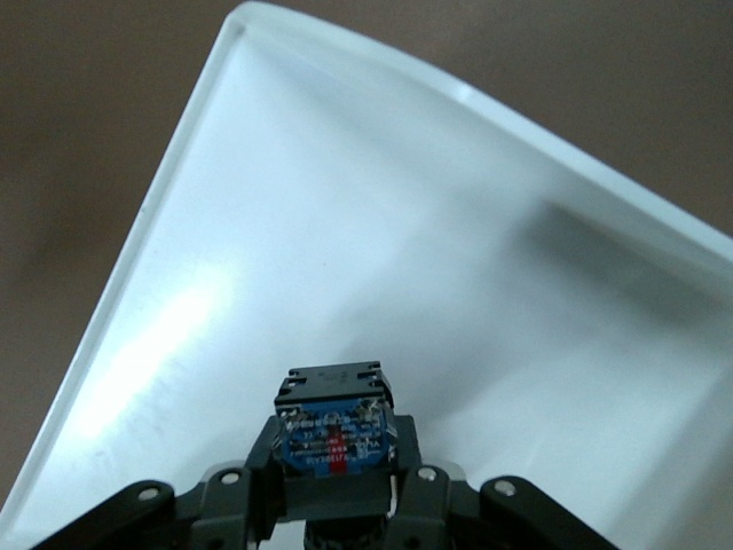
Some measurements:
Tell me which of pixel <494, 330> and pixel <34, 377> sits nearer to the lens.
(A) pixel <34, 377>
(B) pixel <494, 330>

(B) pixel <494, 330>

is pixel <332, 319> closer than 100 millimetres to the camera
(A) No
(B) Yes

(A) No

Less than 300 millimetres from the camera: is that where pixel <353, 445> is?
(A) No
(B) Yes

(B) Yes

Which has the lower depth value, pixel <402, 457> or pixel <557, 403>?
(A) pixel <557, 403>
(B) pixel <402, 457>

(B) pixel <402, 457>

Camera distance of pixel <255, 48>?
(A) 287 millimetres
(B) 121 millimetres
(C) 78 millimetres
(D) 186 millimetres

(A) 287 millimetres

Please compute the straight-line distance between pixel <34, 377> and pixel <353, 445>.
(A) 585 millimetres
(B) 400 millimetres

(B) 400 millimetres

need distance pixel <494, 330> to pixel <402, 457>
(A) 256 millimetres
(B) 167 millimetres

(B) 167 millimetres

